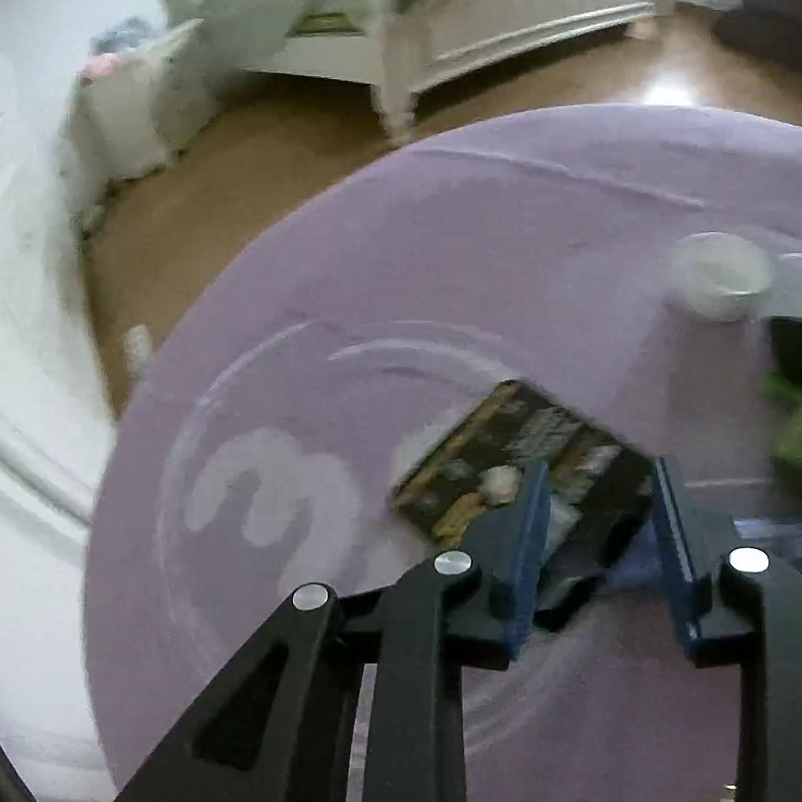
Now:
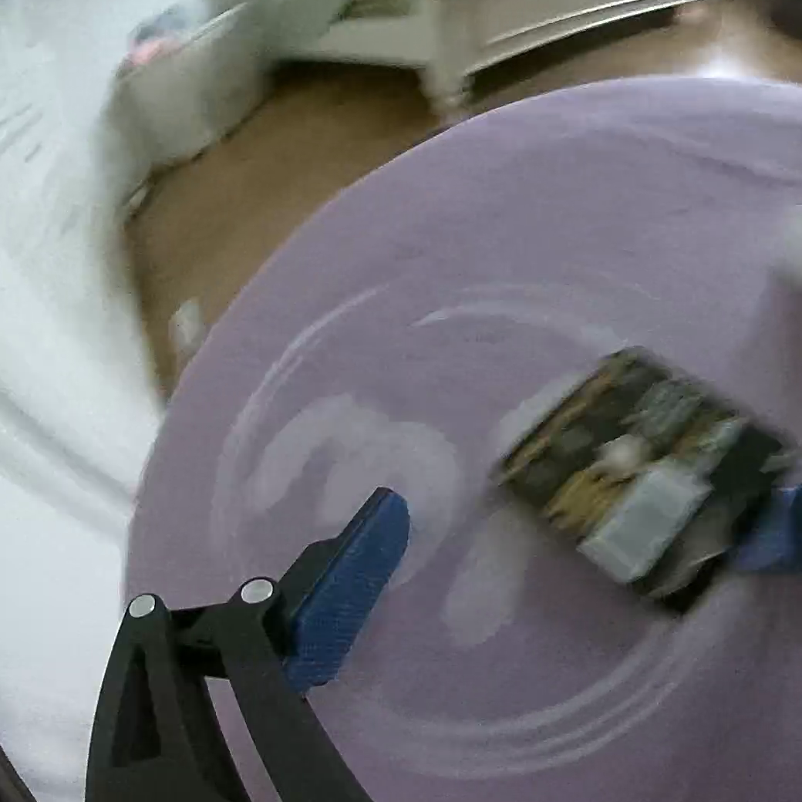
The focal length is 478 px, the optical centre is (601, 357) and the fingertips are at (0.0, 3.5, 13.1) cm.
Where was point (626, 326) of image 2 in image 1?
[517, 358]
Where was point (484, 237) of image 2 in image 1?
[393, 277]
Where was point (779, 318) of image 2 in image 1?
[668, 347]
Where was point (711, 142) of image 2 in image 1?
[618, 173]
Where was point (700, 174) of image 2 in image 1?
[605, 206]
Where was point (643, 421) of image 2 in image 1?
[524, 448]
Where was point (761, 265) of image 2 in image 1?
[656, 295]
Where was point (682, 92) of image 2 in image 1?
[599, 122]
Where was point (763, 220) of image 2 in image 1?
[663, 249]
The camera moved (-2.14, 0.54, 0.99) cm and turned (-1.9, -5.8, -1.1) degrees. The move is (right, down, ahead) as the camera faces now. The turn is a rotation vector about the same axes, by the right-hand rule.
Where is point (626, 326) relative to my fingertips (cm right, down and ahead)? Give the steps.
Match in image 1: (517, 358)
Lens distortion: small
With the camera's turn undone = (517, 358) rotated by (1.9, 5.8, 1.1) degrees = (566, 341)
Parallax in x = 566 - 626 = -60 px
Pixels from centre = 566 - 601 = -35 px
Depth = (focal length · move right - pixels from centre · move ahead) / parallax = (478 · (-2.14) - (-35) · 0.99) / (-60) = (-1022.92 - (-34.65)) / (-60) = -988.27 / (-60) = 16.5 cm
Right of the camera = (x - centre x) · depth / focal length = (626 - 601) · 16.5 / 478 = 0.9 cm
Down from the camera = (y - centre y) · depth / focal length = (326 - 357) · 16.5 / 478 = -1.1 cm
From the fingertips = (right, down, depth) - fingertips = (0.9, -1.1, 16.5) - (0.0, 3.5, 13.1) = (0.9, -4.6, 3.4) cm
Would closing now pinch that exact spot? no
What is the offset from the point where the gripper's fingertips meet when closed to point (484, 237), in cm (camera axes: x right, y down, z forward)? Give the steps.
Match in image 1: (393, 277)
Lens distortion: too large to triangulate
Depth ≈ 18.1 cm
Right of the camera ≈ -4.6 cm
Down from the camera ≈ -4.7 cm
From the fingertips = (right, down, depth) - fingertips = (-4.6, -4.7, 18.1) - (0.0, 3.5, 13.1) = (-4.6, -8.2, 5.0) cm
Would closing now pinch that exact spot? no
